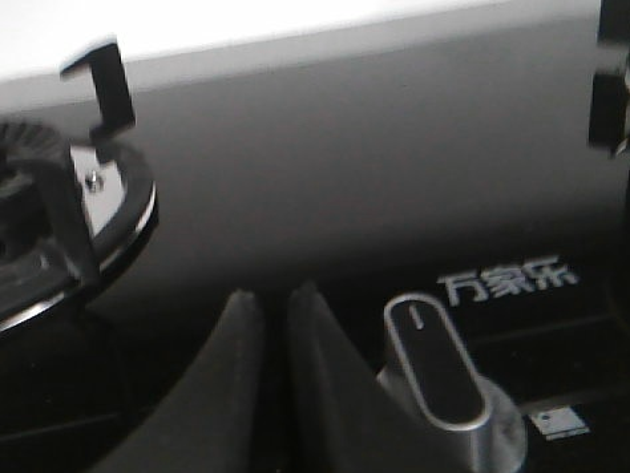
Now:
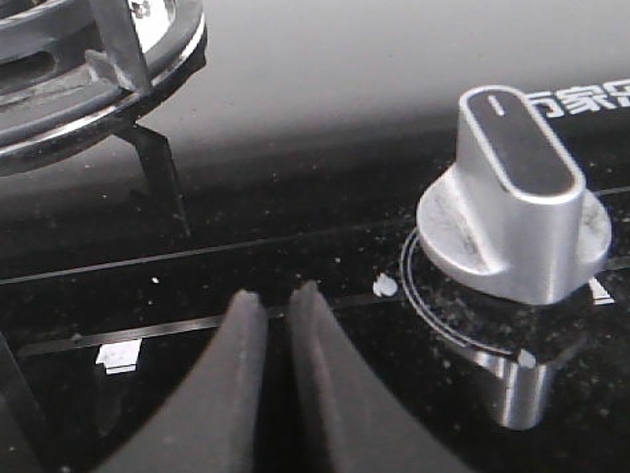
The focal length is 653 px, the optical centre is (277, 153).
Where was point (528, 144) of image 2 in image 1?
[442, 363]
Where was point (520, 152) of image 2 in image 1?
[435, 372]
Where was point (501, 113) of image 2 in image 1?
[420, 327]
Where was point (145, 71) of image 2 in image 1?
[93, 260]
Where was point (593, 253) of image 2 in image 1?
[510, 465]
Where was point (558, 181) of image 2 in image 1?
[470, 407]
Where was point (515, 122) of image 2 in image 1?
[431, 338]
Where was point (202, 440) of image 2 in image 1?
on the gripper
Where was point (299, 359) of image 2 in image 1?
on the gripper
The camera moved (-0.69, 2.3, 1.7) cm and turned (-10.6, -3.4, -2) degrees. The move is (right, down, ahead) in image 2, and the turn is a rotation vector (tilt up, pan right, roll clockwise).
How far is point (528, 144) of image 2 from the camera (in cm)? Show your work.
Match in image 1: (442, 363)
Lens distortion: small
With the camera's turn undone = (442, 363) rotated by (10.6, 3.4, 2) degrees = (471, 244)
Disparity in y = 244 − 144 = 100 px
Pixels from centre = 244 − 153 = 91 px
Depth = (focal length × move down − pixels from centre × move ahead) ÷ disparity = (653 × 2.3 − 91 × 1.7) ÷ 100 = (1501.9 − 154.7) ÷ 100 = 1347.2 ÷ 100 = 13.5 cm
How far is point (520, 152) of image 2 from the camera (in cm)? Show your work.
Match in image 1: (435, 372)
Lens distortion: small
With the camera's turn undone = (435, 372) rotated by (10.6, 3.4, 2) degrees = (463, 252)
Disparity in y = 252 − 152 = 100 px
Pixels from centre = 252 − 153 = 99 px
Depth = (focal length × move down − pixels from centre × move ahead) ÷ disparity = (653 × 2.3 − 99 × 1.7) ÷ 100 = (1501.9 − 168.3) ÷ 100 = 1333.6 ÷ 100 = 13.3 cm
